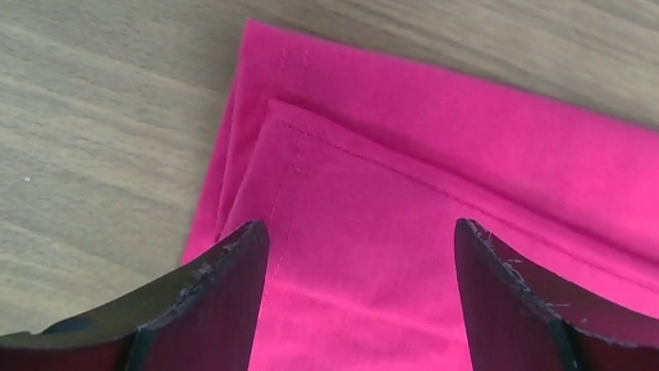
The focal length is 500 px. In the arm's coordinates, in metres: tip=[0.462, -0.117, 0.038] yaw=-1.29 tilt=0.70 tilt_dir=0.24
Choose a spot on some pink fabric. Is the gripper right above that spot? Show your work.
Pink fabric: pixel (351, 149)
Going straight down, the gripper lands at: (355, 207)
Error right in the image ≈ -0.001 m
Error up in the image ≈ 0.020 m
Image right, in the arm's axes = (cos(yaw), sin(yaw)) = (cos(-1.29), sin(-1.29)) = (0.277, -0.961)
Image up, in the arm's axes = (-sin(yaw), cos(yaw)) = (0.961, 0.277)
Move = error right * image right + error up * image up = -0.001 * (0.277, -0.961) + 0.020 * (0.961, 0.277) = (0.019, 0.007) m
New position = tip + move = (0.462, -0.117) + (0.019, 0.007) = (0.481, -0.110) m
Length of the move = sqrt(0.019^2 + 0.007^2) = 0.02025 m
Lined up (within 0.02 m)? 0.02025 >= 0.02, so no
